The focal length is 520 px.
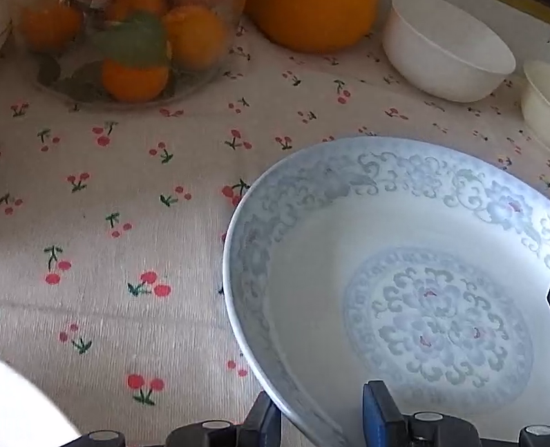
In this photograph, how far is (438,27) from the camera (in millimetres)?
392

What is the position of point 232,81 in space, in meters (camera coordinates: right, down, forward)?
(-0.026, -0.086, 0.304)

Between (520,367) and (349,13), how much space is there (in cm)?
25.1

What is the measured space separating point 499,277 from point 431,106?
19.2cm

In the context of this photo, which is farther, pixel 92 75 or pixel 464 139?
pixel 464 139

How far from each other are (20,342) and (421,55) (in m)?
0.305

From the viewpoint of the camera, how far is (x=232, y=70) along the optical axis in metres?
0.311

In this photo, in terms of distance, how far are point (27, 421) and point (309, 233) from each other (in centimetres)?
12.4

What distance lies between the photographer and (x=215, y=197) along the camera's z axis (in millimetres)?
241

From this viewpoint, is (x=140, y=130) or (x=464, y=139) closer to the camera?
(x=140, y=130)

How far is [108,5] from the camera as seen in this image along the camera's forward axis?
0.235 metres

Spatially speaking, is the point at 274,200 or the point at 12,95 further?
the point at 12,95

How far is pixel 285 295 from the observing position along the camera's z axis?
185 millimetres

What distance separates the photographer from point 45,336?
0.582 feet

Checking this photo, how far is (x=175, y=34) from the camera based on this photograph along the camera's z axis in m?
0.262

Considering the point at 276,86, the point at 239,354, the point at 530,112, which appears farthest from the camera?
the point at 530,112

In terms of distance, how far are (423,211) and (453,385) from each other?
0.081 metres

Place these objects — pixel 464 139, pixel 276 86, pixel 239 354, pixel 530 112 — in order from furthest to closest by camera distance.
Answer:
1. pixel 530 112
2. pixel 464 139
3. pixel 276 86
4. pixel 239 354

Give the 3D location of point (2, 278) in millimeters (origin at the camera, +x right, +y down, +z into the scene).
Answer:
(-111, 20, 188)

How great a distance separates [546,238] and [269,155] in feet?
0.478

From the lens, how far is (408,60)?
1.147ft

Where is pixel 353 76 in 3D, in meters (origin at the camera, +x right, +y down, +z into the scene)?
(0.054, -0.106, 0.357)

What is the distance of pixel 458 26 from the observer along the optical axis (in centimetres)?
39.3
